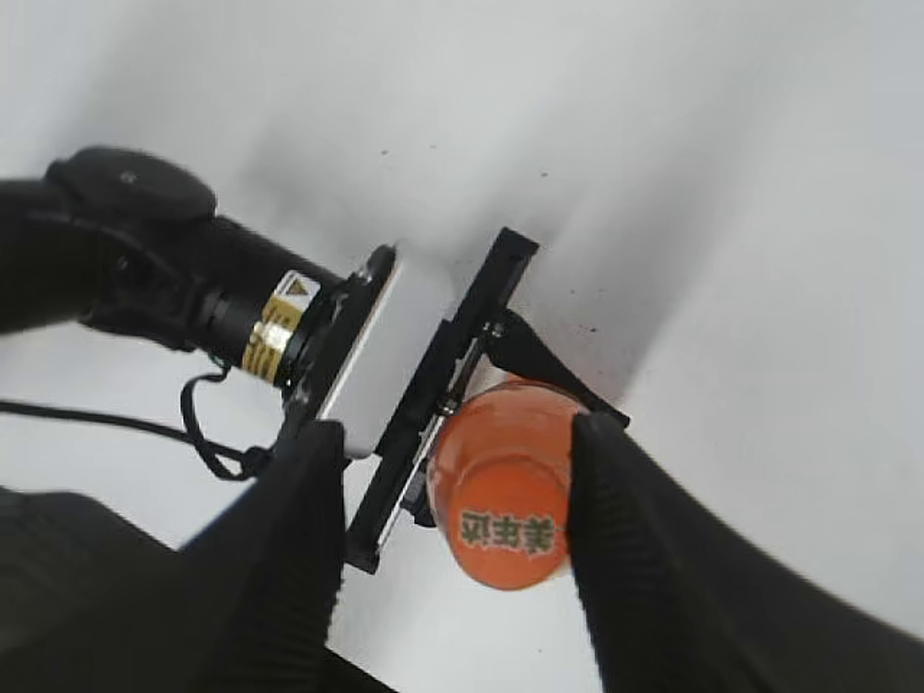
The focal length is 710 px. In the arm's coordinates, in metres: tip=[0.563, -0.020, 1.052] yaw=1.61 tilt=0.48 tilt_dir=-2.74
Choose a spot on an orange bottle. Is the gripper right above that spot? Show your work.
Orange bottle: pixel (498, 472)
Where the gripper would land: (496, 425)
Offset right in the image: about 0.003 m
Offset up in the image: about -0.008 m
Image right, in the arm's axes = (cos(yaw), sin(yaw)) = (cos(1.61), sin(1.61)) = (-0.039, 0.999)
Image up, in the arm's axes = (-sin(yaw), cos(yaw)) = (-0.999, -0.039)
Move = offset right * image right + offset up * image up = 0.003 * (-0.039, 0.999) + (-0.008) * (-0.999, -0.039) = (0.008, 0.003) m
Target = tip + move = (0.563, -0.020) + (0.008, 0.003) = (0.571, -0.017) m
Distance to move = sqrt(0.008^2 + 0.003^2) = 0.009 m
Lined up (within 0.02 m)? 0.009 < 0.02, so yes
